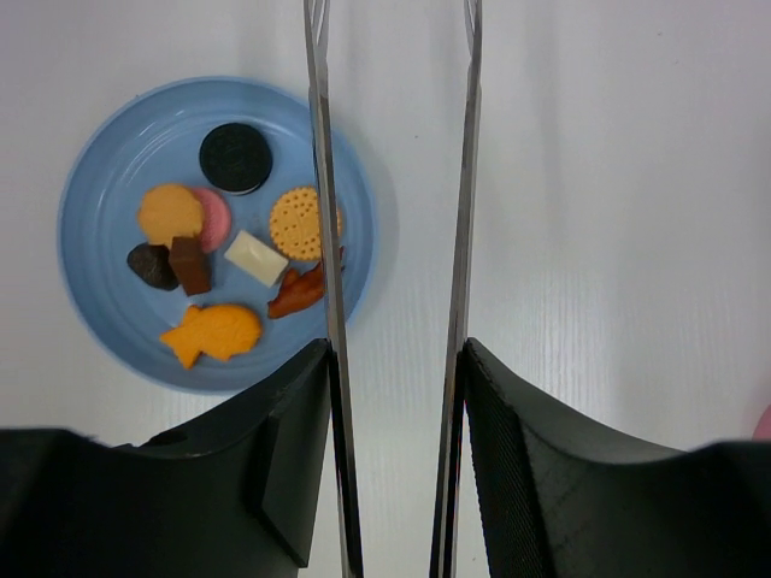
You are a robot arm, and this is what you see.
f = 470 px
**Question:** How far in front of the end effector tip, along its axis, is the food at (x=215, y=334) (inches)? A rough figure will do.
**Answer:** 3 in

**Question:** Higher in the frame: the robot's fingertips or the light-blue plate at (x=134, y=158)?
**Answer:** the light-blue plate at (x=134, y=158)

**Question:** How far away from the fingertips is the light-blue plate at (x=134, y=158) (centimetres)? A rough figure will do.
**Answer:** 26 cm

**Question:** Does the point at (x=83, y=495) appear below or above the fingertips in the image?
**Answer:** below

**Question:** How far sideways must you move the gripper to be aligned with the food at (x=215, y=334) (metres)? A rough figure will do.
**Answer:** left: 0.11 m

